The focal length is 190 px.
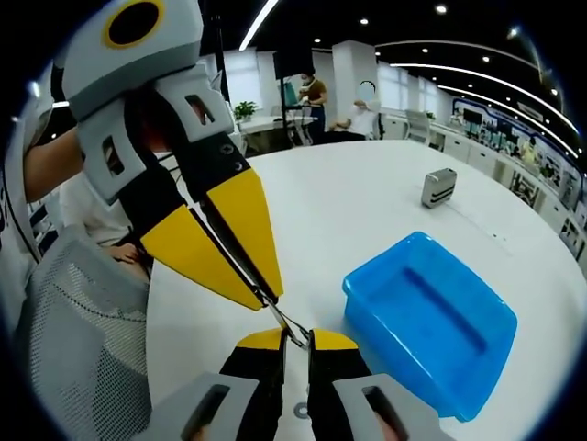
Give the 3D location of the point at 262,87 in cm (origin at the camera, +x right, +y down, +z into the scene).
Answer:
(-75.6, -339.7, 350.7)

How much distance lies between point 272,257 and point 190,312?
18.5 centimetres

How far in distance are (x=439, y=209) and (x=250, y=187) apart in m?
0.40

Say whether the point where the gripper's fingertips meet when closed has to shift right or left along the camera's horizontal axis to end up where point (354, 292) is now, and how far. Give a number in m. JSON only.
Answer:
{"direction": "right", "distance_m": 0.041}

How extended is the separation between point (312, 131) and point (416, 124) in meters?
1.62

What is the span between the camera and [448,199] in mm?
338

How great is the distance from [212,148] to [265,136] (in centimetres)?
284.7

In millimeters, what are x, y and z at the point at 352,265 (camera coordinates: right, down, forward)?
(71, 39, 231)

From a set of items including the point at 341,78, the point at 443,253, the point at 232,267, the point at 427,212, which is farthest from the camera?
the point at 341,78

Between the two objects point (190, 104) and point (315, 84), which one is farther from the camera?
point (315, 84)

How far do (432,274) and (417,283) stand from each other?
0.071 feet

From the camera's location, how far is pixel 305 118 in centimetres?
200.2

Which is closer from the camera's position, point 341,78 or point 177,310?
point 177,310

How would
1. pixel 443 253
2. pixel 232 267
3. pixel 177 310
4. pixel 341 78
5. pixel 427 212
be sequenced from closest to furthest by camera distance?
pixel 232 267
pixel 443 253
pixel 177 310
pixel 427 212
pixel 341 78

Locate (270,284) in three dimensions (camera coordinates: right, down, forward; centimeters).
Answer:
(-0.9, 1.8, 6.9)

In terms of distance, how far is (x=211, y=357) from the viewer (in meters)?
0.15

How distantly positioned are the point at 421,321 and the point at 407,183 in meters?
0.36

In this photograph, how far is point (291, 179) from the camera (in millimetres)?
449

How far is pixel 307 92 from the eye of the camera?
199.3 centimetres

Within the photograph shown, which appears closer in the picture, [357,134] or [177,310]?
[177,310]

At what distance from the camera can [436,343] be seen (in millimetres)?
133

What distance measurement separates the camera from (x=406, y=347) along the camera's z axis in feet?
0.34

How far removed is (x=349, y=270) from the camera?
0.23m

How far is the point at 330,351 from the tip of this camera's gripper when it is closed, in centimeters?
5.2

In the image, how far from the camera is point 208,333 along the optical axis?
0.559 feet

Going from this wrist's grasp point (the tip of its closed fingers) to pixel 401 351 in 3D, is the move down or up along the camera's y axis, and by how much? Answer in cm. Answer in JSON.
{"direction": "down", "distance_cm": 2.3}

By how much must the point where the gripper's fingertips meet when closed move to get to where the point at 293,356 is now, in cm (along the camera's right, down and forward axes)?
(-0.5, 4.9, 2.6)
